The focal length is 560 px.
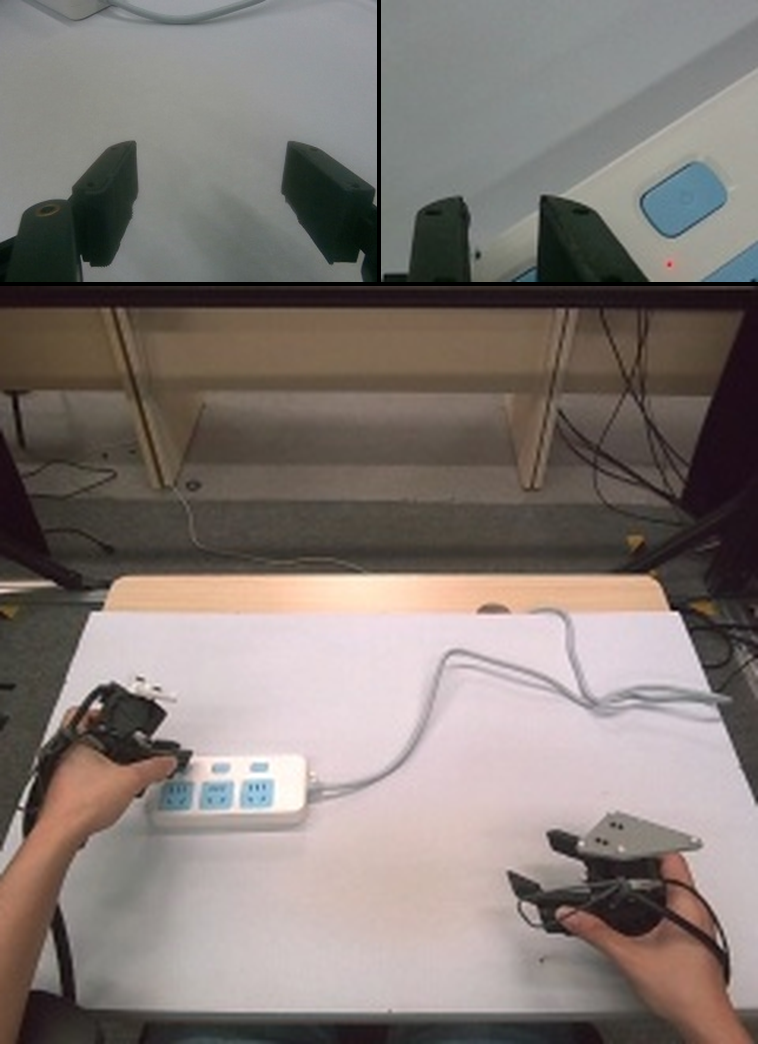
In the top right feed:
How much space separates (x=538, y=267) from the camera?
0.10m

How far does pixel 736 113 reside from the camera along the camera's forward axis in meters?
0.14

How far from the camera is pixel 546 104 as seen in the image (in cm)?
16.6

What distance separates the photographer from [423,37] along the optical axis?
0.17m

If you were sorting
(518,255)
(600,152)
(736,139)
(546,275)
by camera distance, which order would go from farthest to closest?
(600,152) → (736,139) → (518,255) → (546,275)

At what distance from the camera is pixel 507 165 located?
6.17 inches

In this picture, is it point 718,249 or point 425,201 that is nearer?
point 718,249

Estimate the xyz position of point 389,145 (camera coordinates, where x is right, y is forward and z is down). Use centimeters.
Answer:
(-5.1, 15.4, 0.1)

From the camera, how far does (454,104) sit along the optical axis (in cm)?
16.2

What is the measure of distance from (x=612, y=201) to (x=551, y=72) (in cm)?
5.7

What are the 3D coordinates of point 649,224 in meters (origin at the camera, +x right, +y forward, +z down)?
(0.017, 0.124, 0.018)

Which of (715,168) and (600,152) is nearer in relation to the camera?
(715,168)

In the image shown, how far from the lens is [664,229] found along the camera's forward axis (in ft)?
0.41

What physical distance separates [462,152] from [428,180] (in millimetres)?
13

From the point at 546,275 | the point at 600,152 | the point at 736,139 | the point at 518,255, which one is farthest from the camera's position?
the point at 600,152

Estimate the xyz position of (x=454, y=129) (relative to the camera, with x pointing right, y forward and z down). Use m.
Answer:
(-0.033, 0.158, -0.003)

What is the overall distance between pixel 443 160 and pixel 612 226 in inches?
2.21

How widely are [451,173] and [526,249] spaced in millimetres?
49

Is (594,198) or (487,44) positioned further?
(487,44)

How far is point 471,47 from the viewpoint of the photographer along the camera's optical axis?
0.17m

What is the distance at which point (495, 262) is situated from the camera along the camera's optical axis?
0.11 meters
